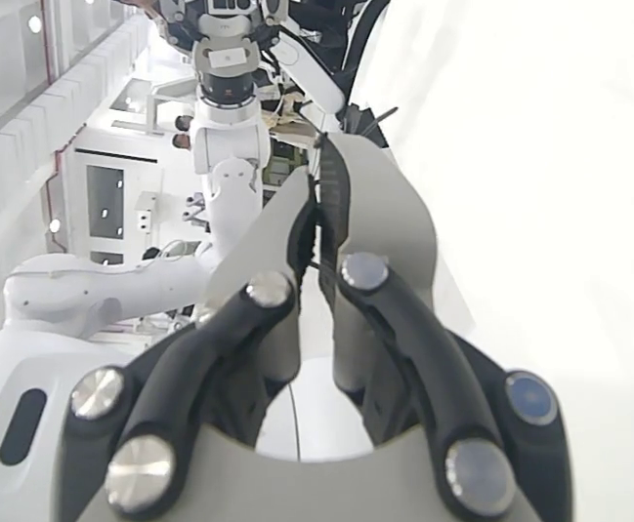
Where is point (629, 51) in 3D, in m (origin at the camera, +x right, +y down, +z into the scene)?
(0.182, -0.121, 0.230)

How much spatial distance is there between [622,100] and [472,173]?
0.494ft

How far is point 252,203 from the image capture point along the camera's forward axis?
0.591 m

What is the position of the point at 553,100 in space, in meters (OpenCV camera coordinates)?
(0.167, -0.112, 0.286)

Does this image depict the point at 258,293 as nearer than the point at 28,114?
Yes

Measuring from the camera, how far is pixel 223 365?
8.0 centimetres

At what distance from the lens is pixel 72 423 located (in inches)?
2.90

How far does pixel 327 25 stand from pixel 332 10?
125 mm

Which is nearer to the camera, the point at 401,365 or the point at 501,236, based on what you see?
the point at 401,365

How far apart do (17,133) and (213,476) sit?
5.410m

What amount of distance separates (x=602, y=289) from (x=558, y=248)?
0.040 metres

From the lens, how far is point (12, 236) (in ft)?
15.992

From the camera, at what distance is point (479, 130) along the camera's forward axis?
1.220ft

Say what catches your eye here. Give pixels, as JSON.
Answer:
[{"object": "zip tie", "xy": [376, 119]}]

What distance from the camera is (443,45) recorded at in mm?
446

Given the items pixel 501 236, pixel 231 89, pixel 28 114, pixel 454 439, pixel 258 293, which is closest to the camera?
pixel 454 439

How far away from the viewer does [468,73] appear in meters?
0.394

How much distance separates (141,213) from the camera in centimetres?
566.4
